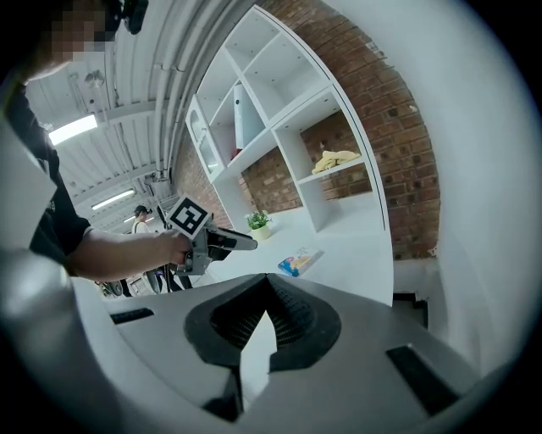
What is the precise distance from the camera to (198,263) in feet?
0.746

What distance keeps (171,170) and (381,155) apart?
405.7cm

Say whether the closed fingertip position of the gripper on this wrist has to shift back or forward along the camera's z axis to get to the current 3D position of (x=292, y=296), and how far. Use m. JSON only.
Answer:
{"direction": "back", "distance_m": 0.034}

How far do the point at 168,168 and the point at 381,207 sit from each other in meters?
3.687

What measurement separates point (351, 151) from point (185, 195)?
29.06 inches

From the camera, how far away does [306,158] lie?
600 mm

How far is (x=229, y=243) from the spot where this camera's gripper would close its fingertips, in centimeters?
16.8

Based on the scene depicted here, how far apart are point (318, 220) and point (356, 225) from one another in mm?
168

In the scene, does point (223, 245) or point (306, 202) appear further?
point (306, 202)

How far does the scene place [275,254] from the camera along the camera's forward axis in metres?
0.558

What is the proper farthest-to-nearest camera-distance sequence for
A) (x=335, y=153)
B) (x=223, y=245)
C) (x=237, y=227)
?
(x=237, y=227) → (x=335, y=153) → (x=223, y=245)

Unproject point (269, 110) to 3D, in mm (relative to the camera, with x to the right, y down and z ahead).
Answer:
(6, -445, 474)

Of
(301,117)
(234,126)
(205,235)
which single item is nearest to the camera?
(205,235)

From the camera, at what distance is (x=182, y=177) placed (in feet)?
8.321

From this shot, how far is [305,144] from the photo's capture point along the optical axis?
701 millimetres

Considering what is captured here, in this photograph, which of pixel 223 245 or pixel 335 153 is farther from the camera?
pixel 335 153

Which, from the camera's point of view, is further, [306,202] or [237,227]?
[237,227]

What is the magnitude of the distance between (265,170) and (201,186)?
1487mm

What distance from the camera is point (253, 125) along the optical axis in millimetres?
588

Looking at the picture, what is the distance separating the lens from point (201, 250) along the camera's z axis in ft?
0.719

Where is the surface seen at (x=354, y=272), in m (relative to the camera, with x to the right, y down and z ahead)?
(0.226, 0.158, 0.282)

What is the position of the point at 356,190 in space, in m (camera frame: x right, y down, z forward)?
(0.486, -0.122, 0.625)

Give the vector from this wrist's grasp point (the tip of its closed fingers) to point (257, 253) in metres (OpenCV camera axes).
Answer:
(-0.053, 0.162, 0.537)

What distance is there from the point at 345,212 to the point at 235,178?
3.074 ft

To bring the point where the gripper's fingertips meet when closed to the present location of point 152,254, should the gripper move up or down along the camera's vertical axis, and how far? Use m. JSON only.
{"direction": "down", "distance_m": 0.023}

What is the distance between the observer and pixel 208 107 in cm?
73.7

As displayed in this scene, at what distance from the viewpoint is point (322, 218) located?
598mm
